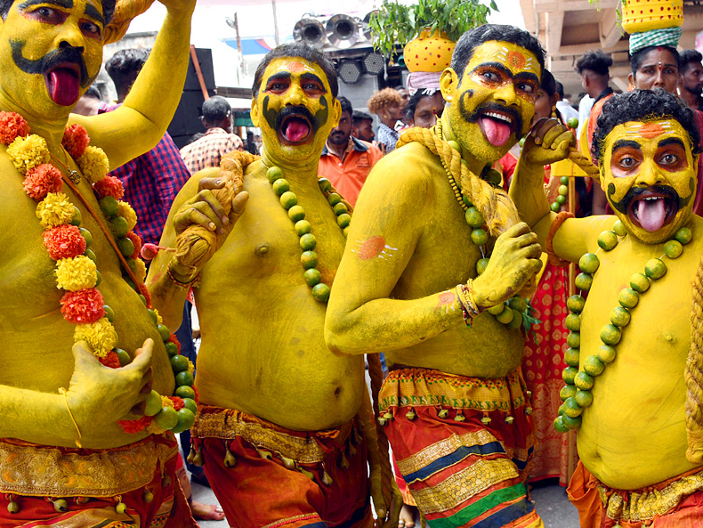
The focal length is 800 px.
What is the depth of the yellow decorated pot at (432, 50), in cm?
313.5
